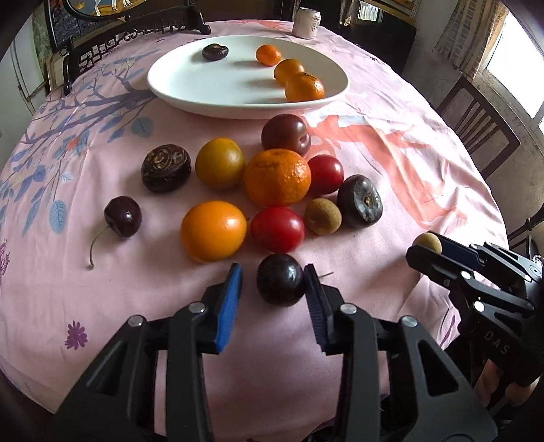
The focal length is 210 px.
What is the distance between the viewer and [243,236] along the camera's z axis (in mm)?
120

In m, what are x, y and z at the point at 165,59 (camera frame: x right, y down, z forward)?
(-0.148, -0.216, 0.200)

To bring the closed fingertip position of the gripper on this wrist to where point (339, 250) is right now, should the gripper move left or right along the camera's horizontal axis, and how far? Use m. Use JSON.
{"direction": "right", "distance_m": 0.048}

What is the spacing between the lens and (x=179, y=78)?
211 millimetres

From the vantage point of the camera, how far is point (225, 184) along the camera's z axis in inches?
5.33

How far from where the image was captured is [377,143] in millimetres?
202

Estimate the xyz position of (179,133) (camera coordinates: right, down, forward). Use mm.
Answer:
(-89, -80, 176)

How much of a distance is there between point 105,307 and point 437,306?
247mm

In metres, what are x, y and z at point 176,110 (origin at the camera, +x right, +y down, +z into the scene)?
(-0.106, -0.116, 0.192)

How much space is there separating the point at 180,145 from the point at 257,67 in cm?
17.7

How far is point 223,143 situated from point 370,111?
0.21 m

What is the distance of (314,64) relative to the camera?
25.4 cm

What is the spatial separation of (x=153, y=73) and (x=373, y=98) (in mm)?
306

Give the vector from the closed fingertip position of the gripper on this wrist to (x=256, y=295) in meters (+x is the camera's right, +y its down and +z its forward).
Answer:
(-0.009, 0.013, -0.011)

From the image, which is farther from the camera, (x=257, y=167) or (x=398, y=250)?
(x=398, y=250)

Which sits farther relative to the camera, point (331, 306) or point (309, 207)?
point (309, 207)

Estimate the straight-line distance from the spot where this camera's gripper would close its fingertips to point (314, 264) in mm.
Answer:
29

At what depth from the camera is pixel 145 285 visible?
0.11 metres

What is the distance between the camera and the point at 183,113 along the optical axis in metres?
0.19

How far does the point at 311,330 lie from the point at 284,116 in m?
0.15

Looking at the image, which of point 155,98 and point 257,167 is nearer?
point 257,167

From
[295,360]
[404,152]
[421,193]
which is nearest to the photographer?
[295,360]

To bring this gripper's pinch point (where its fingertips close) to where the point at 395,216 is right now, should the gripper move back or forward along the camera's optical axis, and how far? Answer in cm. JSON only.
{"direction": "forward", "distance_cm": 3.2}

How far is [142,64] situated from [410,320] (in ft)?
1.56

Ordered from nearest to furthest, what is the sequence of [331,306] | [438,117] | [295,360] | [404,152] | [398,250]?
[331,306] < [295,360] < [398,250] < [404,152] < [438,117]

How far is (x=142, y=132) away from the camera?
173 millimetres

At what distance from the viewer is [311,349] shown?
0.10 m
